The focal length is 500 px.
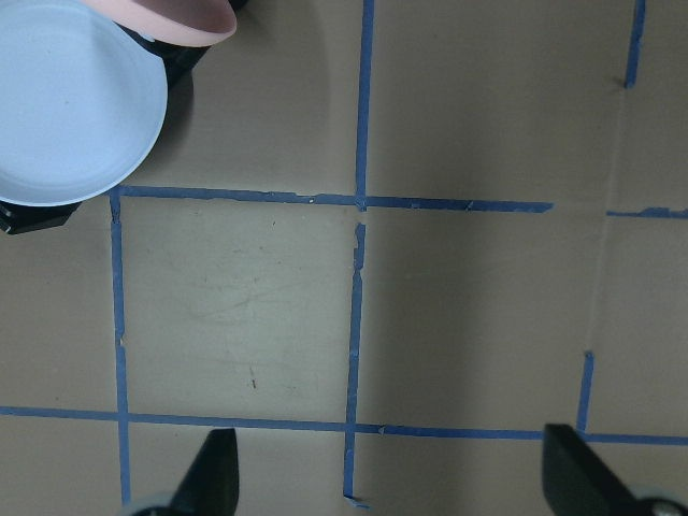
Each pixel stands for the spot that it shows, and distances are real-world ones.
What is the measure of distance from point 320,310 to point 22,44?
0.36 meters

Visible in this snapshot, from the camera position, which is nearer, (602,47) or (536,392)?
(602,47)

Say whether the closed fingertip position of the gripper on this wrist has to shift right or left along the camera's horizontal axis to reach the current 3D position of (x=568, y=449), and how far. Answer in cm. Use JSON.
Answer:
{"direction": "right", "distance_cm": 4.5}

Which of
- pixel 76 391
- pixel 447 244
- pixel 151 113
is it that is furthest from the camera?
pixel 76 391

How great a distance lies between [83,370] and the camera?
0.52 meters

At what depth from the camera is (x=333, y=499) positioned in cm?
53.9

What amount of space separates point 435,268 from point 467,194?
7.8 centimetres

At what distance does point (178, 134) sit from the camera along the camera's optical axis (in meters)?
0.47

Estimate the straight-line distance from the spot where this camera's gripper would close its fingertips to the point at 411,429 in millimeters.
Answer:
386

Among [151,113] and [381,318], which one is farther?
[381,318]

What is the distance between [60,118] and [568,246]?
19.19 inches

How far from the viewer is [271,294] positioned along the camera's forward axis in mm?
499

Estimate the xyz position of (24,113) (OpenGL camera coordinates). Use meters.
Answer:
(-0.288, 0.131, -0.443)

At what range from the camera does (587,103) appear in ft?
1.51

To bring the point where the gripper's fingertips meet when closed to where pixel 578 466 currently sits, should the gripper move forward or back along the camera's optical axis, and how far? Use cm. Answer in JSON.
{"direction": "back", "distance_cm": 3.9}

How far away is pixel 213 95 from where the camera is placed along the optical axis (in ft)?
1.53

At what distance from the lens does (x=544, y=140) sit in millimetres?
467

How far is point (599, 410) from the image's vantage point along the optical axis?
51.5cm

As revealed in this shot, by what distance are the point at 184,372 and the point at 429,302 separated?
262 mm

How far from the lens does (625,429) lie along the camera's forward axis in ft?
1.70

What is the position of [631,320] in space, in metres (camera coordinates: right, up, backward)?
(0.284, -0.061, -0.496)

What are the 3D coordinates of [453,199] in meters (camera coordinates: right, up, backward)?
(0.102, 0.058, -0.479)

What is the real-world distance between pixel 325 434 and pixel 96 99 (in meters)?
0.39

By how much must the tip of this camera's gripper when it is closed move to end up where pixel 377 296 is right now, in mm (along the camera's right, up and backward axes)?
(18, 21, -338)

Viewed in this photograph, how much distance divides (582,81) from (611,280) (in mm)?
192

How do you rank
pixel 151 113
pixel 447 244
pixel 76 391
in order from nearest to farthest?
pixel 151 113 → pixel 447 244 → pixel 76 391

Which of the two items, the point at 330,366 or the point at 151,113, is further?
the point at 330,366
